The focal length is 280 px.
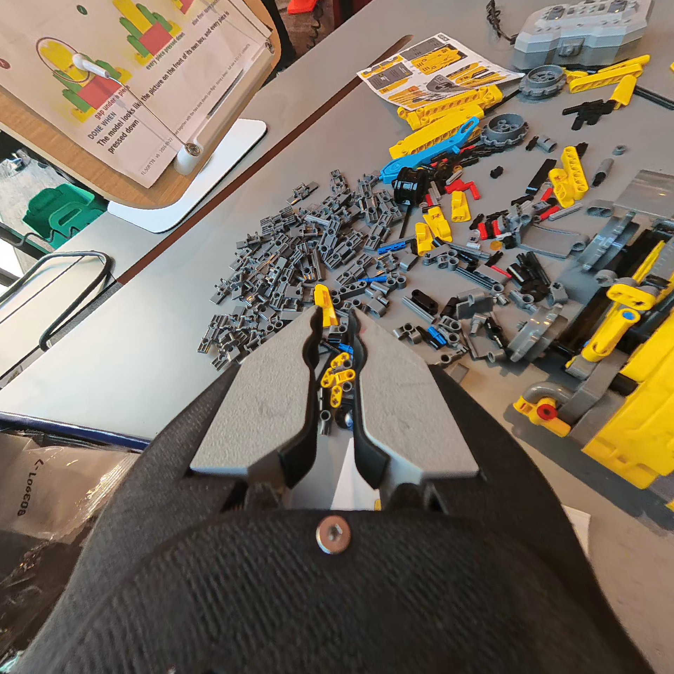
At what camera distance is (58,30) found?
0.218 meters

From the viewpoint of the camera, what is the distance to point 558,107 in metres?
0.275

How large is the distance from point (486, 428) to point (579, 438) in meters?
0.102

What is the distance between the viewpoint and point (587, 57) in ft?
0.901

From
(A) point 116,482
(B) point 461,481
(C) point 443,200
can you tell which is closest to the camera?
(B) point 461,481

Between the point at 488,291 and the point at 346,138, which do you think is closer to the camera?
the point at 488,291

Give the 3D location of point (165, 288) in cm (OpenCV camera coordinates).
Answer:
(-18.4, -5.2, 30.5)

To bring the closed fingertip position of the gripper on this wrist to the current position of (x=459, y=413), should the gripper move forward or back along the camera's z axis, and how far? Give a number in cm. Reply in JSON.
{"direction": "back", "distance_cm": 7.5}

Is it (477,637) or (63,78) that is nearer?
(477,637)

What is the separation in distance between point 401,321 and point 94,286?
352mm

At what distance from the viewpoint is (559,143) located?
0.833ft

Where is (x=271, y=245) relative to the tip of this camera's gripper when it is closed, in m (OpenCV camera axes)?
(-0.063, -0.074, 0.122)

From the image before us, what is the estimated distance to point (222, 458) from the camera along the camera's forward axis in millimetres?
66

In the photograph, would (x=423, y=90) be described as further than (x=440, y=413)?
Yes

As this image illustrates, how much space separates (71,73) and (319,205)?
216mm

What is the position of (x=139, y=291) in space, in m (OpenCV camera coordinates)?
(-0.219, -0.050, 0.313)

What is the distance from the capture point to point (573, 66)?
0.954ft

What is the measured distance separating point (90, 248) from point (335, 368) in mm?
401

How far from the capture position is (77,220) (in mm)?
1347

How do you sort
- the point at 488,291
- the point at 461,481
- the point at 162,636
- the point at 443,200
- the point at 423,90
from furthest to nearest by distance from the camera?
the point at 423,90 > the point at 443,200 > the point at 488,291 > the point at 461,481 > the point at 162,636

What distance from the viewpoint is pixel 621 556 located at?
13.3cm

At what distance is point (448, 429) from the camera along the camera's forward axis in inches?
2.87

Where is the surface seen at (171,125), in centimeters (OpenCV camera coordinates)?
(-15.4, -19.7, 26.4)

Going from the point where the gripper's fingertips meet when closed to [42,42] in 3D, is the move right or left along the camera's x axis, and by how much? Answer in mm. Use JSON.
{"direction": "left", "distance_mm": 220}

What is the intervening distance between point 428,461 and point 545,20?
1.459 feet

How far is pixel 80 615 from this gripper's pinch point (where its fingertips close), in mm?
129

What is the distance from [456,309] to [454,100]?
24.8cm
